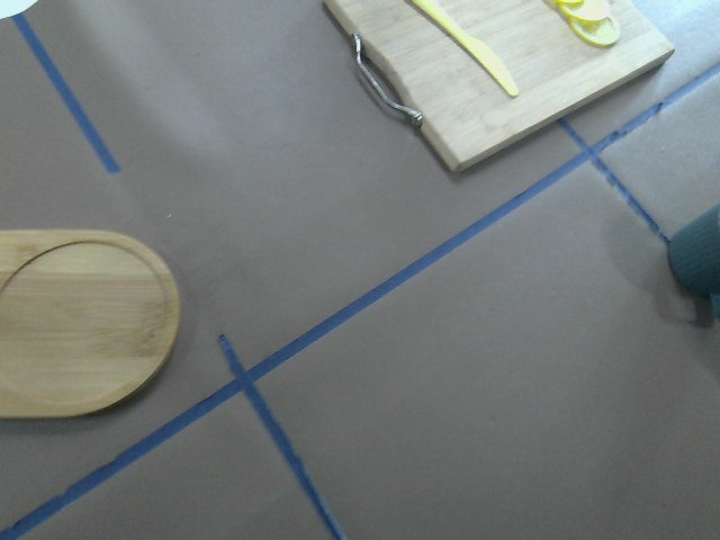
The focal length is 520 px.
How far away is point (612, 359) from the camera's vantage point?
451 mm

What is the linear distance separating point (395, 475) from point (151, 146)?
336mm

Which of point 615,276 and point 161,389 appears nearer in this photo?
point 161,389

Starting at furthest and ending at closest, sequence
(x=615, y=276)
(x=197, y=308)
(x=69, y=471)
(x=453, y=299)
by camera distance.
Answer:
(x=615, y=276) > (x=453, y=299) > (x=197, y=308) > (x=69, y=471)

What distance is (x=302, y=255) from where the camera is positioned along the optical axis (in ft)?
1.431

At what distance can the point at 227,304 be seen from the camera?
410mm

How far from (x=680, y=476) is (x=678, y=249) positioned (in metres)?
0.202

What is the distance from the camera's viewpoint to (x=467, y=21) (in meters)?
0.550

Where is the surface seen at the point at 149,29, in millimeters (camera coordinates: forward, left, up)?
(496, 201, 231)

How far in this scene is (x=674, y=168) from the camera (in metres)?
0.548

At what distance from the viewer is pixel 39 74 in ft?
1.503

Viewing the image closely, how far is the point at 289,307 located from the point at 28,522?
0.728 ft

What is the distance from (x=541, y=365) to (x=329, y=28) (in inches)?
15.25

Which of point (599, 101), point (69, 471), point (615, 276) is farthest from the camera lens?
point (599, 101)

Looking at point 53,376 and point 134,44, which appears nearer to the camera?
point 53,376

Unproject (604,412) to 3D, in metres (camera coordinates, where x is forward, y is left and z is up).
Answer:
(0.432, -0.202, -0.115)

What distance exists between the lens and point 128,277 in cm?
39.7

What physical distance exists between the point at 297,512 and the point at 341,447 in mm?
53

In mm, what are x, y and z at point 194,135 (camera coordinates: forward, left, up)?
(462, 147, 121)

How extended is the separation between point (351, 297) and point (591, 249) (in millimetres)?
235

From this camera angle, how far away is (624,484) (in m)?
0.413

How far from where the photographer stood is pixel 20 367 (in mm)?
359

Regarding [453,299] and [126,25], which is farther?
[126,25]
